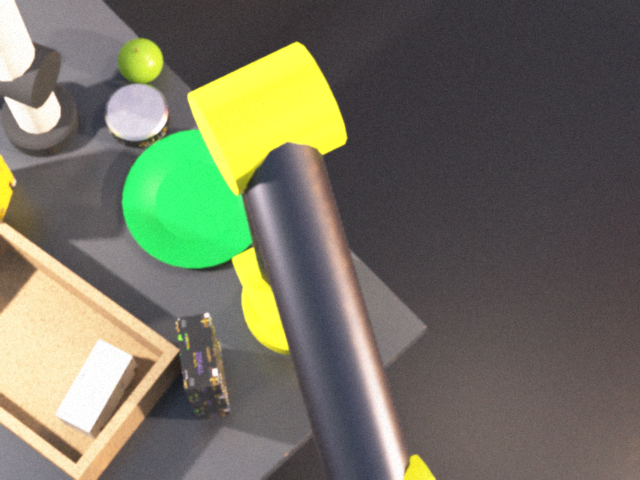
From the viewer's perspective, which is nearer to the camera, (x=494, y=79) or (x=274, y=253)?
(x=274, y=253)

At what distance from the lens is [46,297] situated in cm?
194.9

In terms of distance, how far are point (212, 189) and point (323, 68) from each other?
43.96 inches

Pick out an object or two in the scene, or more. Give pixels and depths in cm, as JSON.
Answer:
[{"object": "plate", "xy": [184, 204], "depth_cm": 198.6}, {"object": "can", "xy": [137, 115], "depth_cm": 199.6}]

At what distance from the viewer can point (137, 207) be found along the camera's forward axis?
197.8 cm

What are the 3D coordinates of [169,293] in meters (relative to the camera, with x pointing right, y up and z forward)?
(-0.197, -0.070, 1.950)

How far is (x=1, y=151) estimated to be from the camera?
6.630 ft

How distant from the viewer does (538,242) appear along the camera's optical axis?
293.0 centimetres

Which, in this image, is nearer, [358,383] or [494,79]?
[358,383]

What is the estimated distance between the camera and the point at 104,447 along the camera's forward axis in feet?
5.957

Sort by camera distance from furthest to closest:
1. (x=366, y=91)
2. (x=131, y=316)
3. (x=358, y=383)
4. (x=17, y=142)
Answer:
(x=366, y=91) > (x=17, y=142) > (x=131, y=316) > (x=358, y=383)

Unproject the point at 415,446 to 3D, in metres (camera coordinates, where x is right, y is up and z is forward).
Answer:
(0.180, -0.388, 2.803)

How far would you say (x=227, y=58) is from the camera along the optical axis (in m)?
3.073

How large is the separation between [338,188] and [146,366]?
3.682ft

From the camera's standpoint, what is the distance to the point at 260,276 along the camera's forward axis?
1771mm

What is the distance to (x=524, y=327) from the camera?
287.4 cm

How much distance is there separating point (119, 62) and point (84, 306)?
336 millimetres

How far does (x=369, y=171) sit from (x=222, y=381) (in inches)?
47.96
